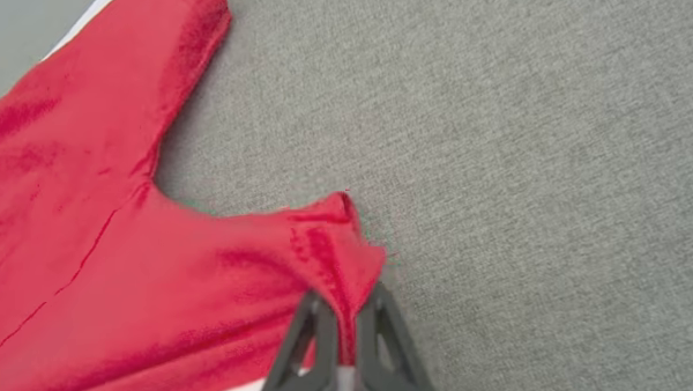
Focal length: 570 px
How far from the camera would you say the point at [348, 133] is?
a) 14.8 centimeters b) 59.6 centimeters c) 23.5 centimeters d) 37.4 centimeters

c

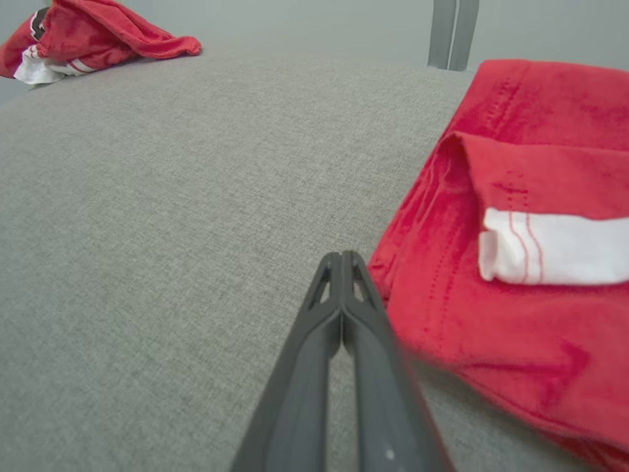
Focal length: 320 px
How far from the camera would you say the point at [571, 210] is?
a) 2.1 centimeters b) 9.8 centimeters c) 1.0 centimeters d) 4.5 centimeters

b

